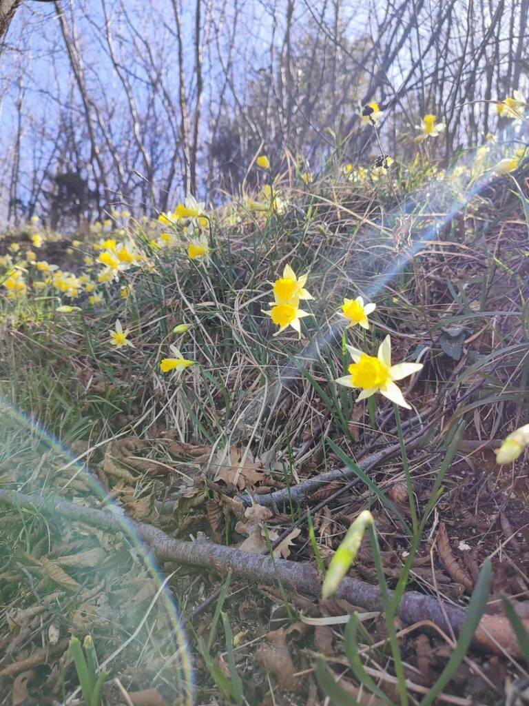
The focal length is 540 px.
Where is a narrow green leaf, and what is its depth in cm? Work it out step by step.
Location: (369, 483)
Edge pixels: (328, 438), (411, 532)
Apparent size = √((411 - 328)² + (532 - 438)²) = 125 px
True size ≈ 8.4 cm
Depth = focal length · true size / apparent size = 540 · 8.4 / 125 = 36.3 cm
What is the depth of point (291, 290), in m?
0.47
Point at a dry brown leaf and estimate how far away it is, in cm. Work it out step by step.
Location: (451, 559)
Edge pixels: (439, 524), (468, 590)
Apparent size = √((468 - 439)² + (590 - 524)²) = 72 px
True size ≈ 4.9 cm
Depth = focal length · true size / apparent size = 540 · 4.9 / 72 = 36.8 cm
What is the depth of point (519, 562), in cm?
35.3
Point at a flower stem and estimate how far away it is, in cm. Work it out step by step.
Location: (407, 471)
Edge pixels: (395, 405), (415, 534)
Apparent size = √((415 - 395)² + (534 - 405)²) = 131 px
True size ≈ 8.4 cm
Depth = focal length · true size / apparent size = 540 · 8.4 / 131 = 34.6 cm
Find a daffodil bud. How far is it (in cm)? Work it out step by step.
Location: (346, 553)
Edge pixels: (323, 597), (368, 509)
Apparent size = √((368 - 323)² + (597 - 509)²) = 99 px
True size ≈ 4.7 cm
Depth = focal length · true size / apparent size = 540 · 4.7 / 99 = 25.6 cm
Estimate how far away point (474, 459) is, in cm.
43.0
